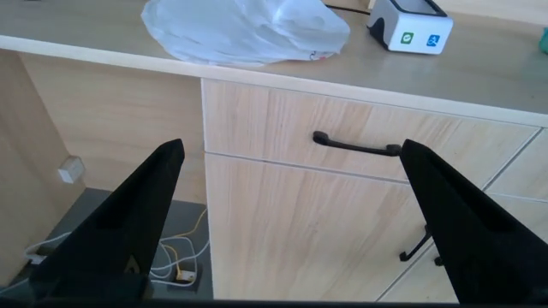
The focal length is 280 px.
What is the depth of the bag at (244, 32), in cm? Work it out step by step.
Physical span ≈ 26.1 cm
Edge pixels: (150, 32), (348, 32)
Span in the image = 348 − 150 = 198 px
Depth = focal length × physical span ÷ span in the image = 280 × 26.1 ÷ 198 = 36.9 cm
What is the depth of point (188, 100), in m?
1.02
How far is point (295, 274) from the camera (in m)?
0.75
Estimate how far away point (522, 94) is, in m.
0.41
